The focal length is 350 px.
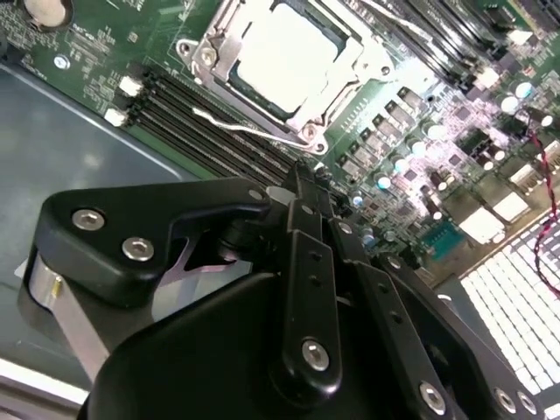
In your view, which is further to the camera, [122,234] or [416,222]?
[416,222]

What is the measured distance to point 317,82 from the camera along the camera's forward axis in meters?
0.19

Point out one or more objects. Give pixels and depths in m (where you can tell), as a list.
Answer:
- thin wire lever [237,127]
- cpu cover [350,72]: 0.186 m

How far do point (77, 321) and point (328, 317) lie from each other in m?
0.05

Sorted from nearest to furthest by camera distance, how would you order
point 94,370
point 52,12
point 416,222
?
point 94,370 → point 52,12 → point 416,222

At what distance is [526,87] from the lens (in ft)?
0.61

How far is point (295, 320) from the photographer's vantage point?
6.8cm

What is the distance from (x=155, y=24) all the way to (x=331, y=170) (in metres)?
0.13

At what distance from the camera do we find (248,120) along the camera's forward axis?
204mm

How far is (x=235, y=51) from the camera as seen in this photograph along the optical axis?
7.06 inches

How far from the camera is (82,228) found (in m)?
0.07

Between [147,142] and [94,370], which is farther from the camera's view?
[147,142]

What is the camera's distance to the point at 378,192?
22.8 centimetres

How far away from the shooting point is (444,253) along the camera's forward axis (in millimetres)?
237

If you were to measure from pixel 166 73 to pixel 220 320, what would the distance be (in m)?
0.16

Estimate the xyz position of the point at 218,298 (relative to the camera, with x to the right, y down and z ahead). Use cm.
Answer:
(-1.3, 1.9, 7.5)

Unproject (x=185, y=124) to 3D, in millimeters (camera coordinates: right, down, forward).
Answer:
(-55, -50, 206)

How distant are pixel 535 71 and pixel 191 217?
20.5 centimetres
